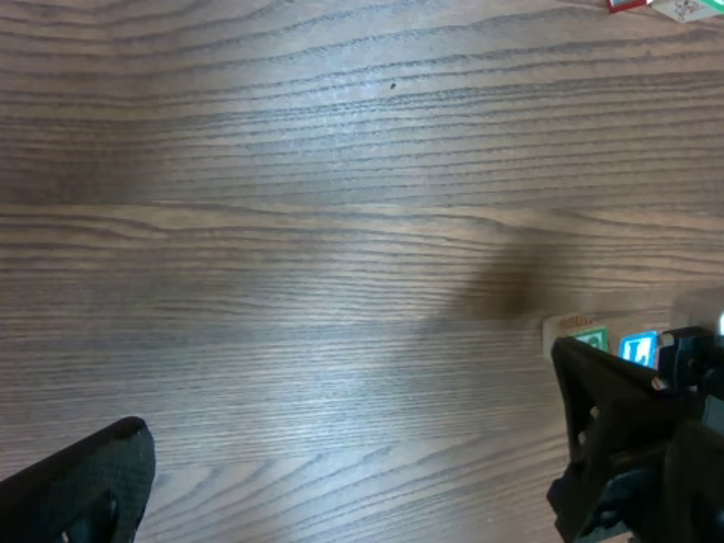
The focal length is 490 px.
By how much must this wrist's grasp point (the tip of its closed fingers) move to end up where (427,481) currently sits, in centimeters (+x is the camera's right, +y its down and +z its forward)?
(4.1, 11.8, 25.4)

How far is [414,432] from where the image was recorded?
1.096 feet

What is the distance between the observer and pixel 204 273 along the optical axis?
27.2 centimetres

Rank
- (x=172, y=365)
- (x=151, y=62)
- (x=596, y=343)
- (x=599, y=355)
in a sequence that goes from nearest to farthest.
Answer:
1. (x=151, y=62)
2. (x=599, y=355)
3. (x=172, y=365)
4. (x=596, y=343)

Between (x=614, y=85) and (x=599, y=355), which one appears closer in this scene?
(x=599, y=355)

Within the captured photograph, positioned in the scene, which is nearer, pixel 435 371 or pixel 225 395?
pixel 225 395

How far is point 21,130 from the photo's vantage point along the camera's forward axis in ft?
0.772

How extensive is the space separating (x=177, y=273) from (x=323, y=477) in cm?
16.5

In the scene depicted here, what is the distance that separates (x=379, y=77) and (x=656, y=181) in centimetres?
20.7

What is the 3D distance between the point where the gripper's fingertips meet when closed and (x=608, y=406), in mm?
172

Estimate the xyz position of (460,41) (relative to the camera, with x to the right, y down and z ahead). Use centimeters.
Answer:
(5.5, -12.7, 26.7)

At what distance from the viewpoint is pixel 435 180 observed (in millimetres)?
286

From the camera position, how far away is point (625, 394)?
0.740 ft

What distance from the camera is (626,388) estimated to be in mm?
230

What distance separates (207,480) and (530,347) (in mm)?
228

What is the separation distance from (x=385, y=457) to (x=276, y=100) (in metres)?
0.237

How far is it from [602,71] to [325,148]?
0.587 ft

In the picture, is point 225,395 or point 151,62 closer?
point 151,62

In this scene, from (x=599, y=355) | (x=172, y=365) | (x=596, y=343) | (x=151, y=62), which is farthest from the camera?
(x=596, y=343)

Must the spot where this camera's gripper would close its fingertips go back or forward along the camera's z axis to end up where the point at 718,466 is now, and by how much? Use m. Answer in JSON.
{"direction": "back", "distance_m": 0.022}

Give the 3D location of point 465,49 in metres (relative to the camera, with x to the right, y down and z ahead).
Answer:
(0.058, -0.124, 0.268)

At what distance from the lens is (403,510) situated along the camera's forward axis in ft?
1.153

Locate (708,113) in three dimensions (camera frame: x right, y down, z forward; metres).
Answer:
(0.238, -0.109, 0.316)

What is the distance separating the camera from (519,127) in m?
0.288

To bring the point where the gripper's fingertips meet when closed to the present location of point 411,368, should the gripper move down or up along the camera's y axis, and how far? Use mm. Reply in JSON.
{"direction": "down", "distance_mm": 29}

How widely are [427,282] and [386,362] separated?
2.28 inches

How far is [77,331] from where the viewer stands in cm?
26.6
